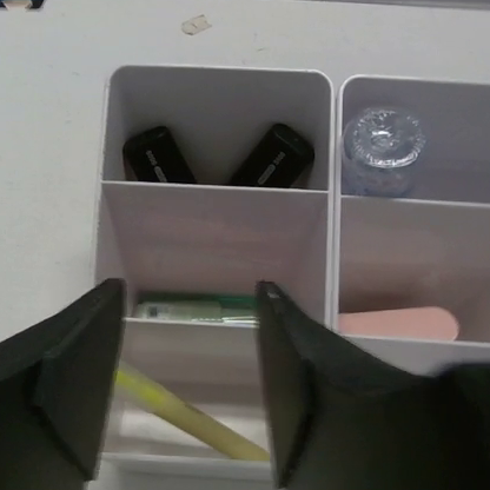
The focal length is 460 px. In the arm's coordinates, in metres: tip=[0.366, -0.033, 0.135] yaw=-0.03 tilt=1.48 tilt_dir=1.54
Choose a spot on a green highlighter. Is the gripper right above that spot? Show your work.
Green highlighter: at (190, 308)
Going straight down, the gripper lands at: (188, 344)
Gap right in the image ≈ 0.000 m
Gap up in the image ≈ 0.047 m
Image right, in the arm's axes = (cos(yaw), sin(yaw)) = (cos(-0.03), sin(-0.03)) = (1.000, -0.030)
Image up, in the arm's axes = (-sin(yaw), cos(yaw)) = (0.030, 1.000)
Move = gap right × image right + gap up × image up = 0.000 × (1.000, -0.030) + 0.047 × (0.030, 1.000) = (0.001, 0.047) m
Goal = tip + move = (0.366, -0.033) + (0.001, 0.047) = (0.367, 0.014) m
Distance to move = √(0.001² + 0.047²) = 0.047 m
Lined up (within 0.02 m)? 0.047 ≥ 0.02, so no
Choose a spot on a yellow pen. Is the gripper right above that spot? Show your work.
Yellow pen: at (184, 416)
Going straight down, the gripper lands at: (188, 344)
Gap right in the image ≈ 0.000 m
Gap up in the image ≈ -0.026 m
Image right, in the arm's axes = (cos(yaw), sin(yaw)) = (cos(-0.03), sin(-0.03)) = (1.000, -0.030)
Image up, in the arm's axes = (-sin(yaw), cos(yaw)) = (0.030, 1.000)
Move = gap right × image right + gap up × image up = 0.000 × (1.000, -0.030) + (-0.026) × (0.030, 1.000) = (-0.001, -0.026) m
Goal = tip + move = (0.366, -0.033) + (-0.001, -0.026) = (0.365, -0.059) m
Distance to move = √((-0.001)² + (-0.026)²) = 0.026 m
Lined up (within 0.02 m)? 0.026 ≥ 0.02, so no
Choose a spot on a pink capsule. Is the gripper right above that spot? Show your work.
Pink capsule: at (399, 324)
Going straight down, the gripper lands at: (188, 344)
Gap right in the image ≈ 0.106 m
Gap up in the image ≈ 0.025 m
Image right, in the arm's axes = (cos(yaw), sin(yaw)) = (cos(-0.03), sin(-0.03)) = (1.000, -0.030)
Image up, in the arm's axes = (-sin(yaw), cos(yaw)) = (0.030, 1.000)
Move = gap right × image right + gap up × image up = 0.106 × (1.000, -0.030) + 0.025 × (0.030, 1.000) = (0.107, 0.022) m
Goal = tip + move = (0.366, -0.033) + (0.107, 0.022) = (0.473, -0.011) m
Distance to move = √(0.107² + 0.022²) = 0.109 m
Lined up (within 0.02 m)? 0.109 ≥ 0.02, so no
